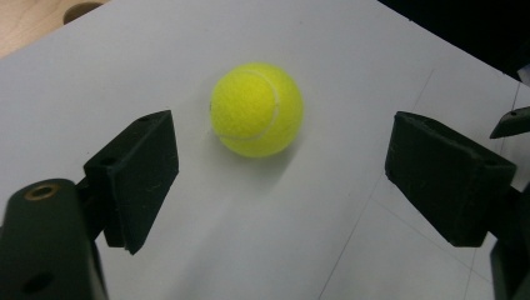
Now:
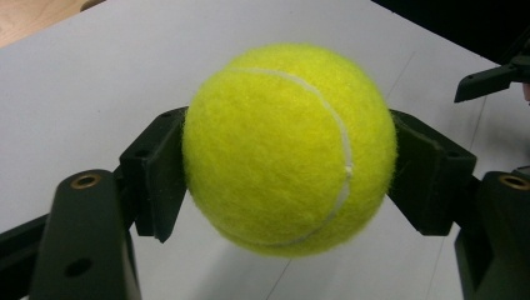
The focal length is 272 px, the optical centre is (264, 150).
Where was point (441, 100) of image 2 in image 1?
[463, 126]
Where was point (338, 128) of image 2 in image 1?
moved
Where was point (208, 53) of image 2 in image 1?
[210, 75]
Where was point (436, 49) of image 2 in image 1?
[458, 63]
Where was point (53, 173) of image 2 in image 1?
hidden
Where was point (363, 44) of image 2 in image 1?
[379, 59]
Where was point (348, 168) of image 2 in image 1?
moved
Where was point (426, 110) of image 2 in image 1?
hidden
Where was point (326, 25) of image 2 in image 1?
[340, 37]
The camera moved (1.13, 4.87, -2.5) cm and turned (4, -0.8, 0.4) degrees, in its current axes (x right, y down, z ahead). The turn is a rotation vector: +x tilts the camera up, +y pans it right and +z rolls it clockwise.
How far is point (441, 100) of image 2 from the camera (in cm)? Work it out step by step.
Match in image 1: (463, 126)
Lens distortion: small
Without the rotation = (463, 126) rotated by (-4, 0.8, -0.4) degrees = (468, 143)
Parallax in y = 143 - 100 = 43 px
Pixels from centre = 143 - 150 = -7 px
Depth = (focal length · move down - pixels from centre · move ahead) / parallax = (272 · 4.87 - (-7) · (-2.5)) / 43 = (1324.64 - 17.5) / 43 = 1307.14 / 43 = 30.4 cm
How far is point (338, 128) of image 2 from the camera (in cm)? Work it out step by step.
Match in image 1: it moved, so can't triangulate
Depth ≈ 7.3 cm
